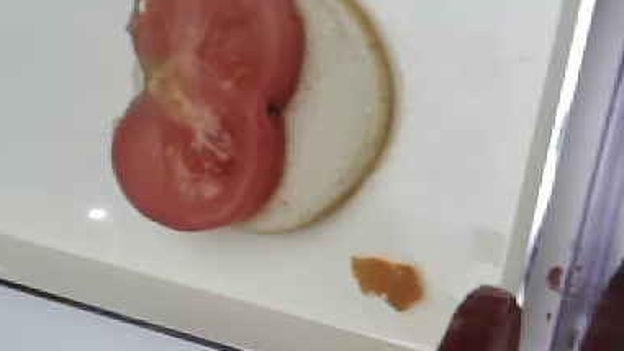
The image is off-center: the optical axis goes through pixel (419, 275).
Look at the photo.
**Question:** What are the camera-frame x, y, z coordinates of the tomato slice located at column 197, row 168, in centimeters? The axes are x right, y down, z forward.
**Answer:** (-7.0, -3.4, 25.4)

